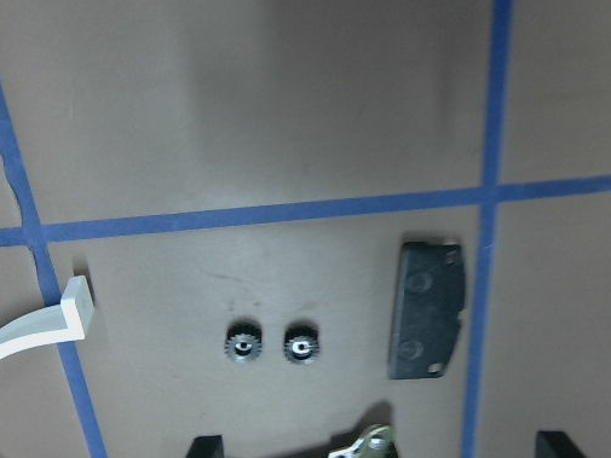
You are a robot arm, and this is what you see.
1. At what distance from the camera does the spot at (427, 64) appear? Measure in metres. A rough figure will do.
0.28 metres.
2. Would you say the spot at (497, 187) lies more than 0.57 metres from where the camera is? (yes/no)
No.
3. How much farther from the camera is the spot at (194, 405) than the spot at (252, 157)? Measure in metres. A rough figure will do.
0.06 metres.
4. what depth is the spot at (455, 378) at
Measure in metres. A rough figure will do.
0.35 metres.
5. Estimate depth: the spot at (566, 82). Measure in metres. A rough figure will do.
0.28 metres.
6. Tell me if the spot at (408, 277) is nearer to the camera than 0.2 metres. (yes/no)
No.
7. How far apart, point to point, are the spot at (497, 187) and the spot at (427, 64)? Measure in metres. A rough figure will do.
0.08 metres.
